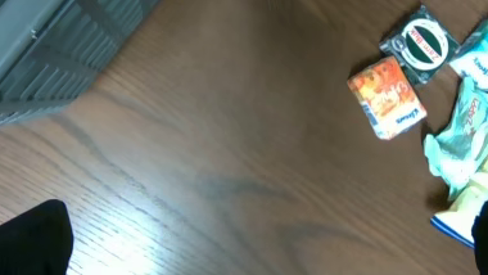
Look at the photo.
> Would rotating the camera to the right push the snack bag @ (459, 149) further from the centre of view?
no
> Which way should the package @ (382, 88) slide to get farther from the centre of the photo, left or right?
right
